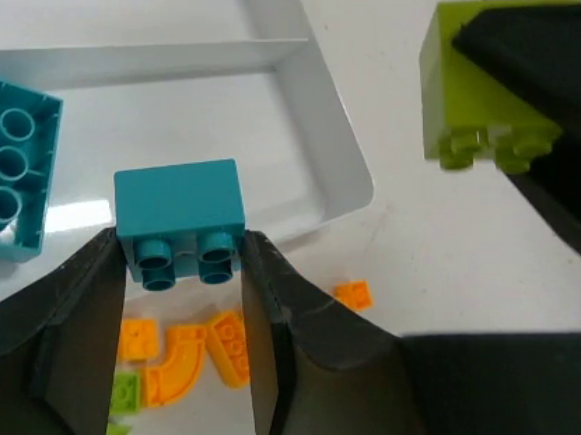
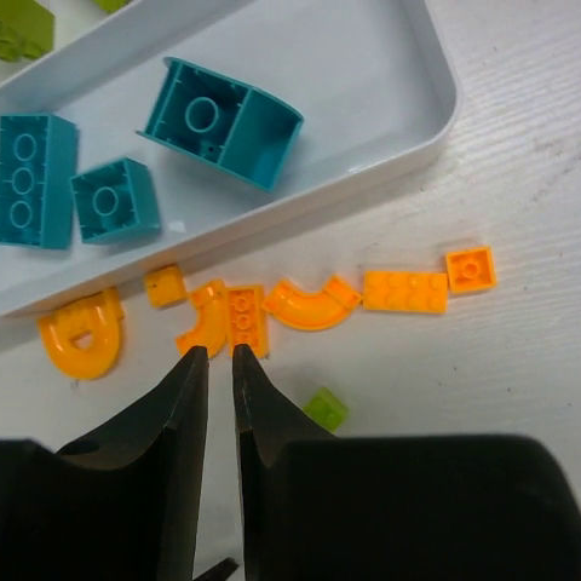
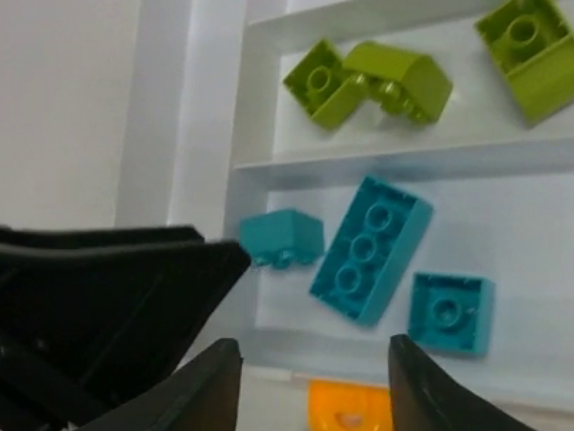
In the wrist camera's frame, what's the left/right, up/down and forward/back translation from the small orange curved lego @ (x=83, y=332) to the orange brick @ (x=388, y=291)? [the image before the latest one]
141 mm right / 21 mm up / 54 mm back
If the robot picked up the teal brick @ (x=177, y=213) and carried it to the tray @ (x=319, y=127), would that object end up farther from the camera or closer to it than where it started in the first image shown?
Farther
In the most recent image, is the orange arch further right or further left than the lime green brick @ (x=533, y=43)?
Left
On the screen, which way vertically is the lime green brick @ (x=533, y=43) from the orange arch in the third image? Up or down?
Up
